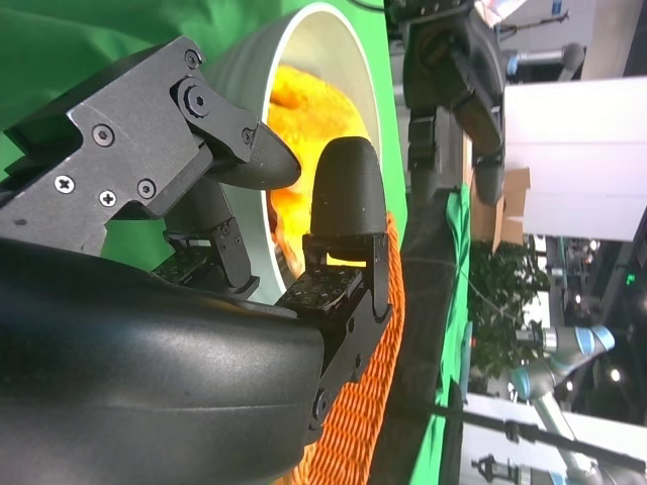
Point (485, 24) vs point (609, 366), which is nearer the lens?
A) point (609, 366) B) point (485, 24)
B
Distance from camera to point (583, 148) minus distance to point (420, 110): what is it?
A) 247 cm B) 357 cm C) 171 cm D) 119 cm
C
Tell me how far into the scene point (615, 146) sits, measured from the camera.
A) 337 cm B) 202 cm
B
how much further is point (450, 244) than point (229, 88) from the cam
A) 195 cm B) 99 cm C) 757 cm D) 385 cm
B
